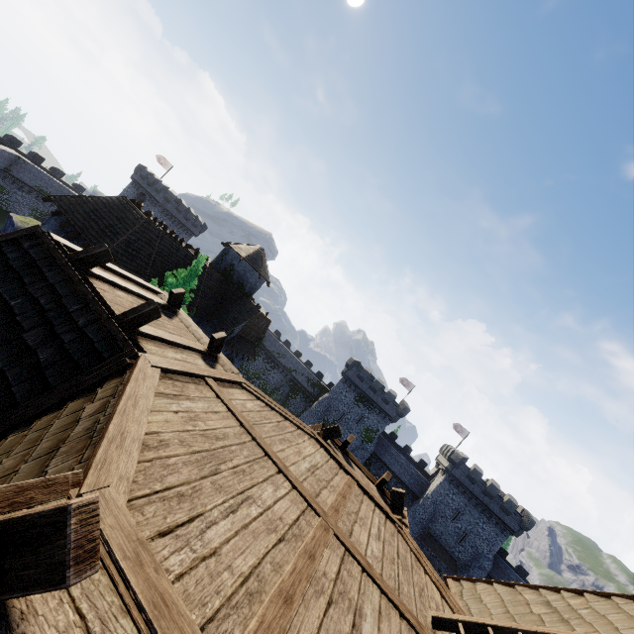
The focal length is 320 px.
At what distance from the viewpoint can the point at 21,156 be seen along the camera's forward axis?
134ft

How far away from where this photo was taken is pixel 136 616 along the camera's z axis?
1.61m

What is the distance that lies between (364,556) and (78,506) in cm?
404

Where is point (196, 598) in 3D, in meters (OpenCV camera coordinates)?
(-0.76, 1.78, 2.00)

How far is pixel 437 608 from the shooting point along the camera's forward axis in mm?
4688

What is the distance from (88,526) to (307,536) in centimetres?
290

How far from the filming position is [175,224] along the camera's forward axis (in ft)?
195

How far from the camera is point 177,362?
4707mm

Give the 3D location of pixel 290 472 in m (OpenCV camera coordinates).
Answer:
(-0.38, 2.26, 4.63)

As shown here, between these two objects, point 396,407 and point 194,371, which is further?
point 396,407

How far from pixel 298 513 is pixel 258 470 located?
28.3 inches

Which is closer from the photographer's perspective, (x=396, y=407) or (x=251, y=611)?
(x=251, y=611)

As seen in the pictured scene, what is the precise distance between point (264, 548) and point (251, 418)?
8.41ft

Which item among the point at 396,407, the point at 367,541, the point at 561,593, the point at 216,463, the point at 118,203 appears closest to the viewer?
the point at 216,463

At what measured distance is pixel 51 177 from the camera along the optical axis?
4391cm

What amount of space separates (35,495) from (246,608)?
61.7 inches

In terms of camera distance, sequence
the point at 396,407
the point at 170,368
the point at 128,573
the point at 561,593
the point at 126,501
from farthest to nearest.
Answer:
the point at 396,407 → the point at 561,593 → the point at 170,368 → the point at 126,501 → the point at 128,573

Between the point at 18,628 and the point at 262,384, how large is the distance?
5737cm

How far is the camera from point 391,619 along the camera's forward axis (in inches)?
138

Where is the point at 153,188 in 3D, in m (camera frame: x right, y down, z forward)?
(-28.95, -22.65, 55.97)

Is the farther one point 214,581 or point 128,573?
point 214,581

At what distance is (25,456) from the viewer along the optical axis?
8.58 feet

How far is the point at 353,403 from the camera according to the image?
49594 mm
